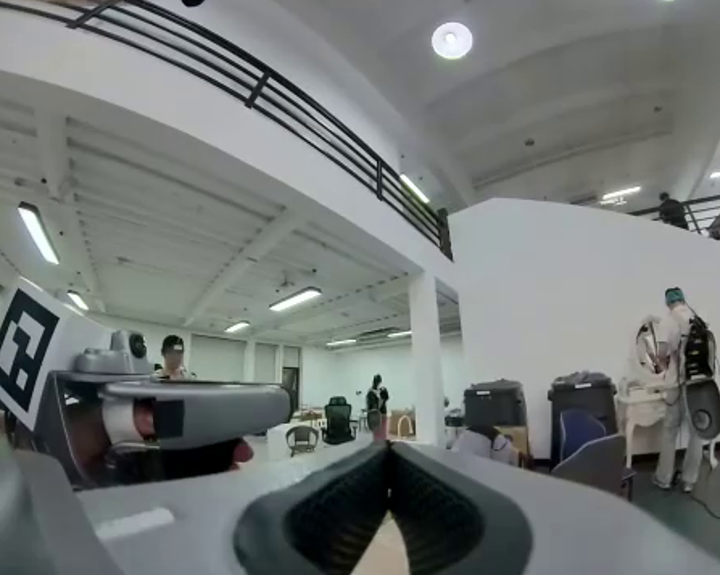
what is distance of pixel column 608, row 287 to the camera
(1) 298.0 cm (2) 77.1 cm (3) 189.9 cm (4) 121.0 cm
3
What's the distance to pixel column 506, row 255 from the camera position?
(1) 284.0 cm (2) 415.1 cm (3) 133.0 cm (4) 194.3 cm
1
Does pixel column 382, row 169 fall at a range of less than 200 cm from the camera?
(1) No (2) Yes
1
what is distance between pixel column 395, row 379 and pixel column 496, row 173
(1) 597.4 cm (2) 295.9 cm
1
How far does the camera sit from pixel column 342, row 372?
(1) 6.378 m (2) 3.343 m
1
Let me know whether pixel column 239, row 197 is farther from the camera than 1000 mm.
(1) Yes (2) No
1
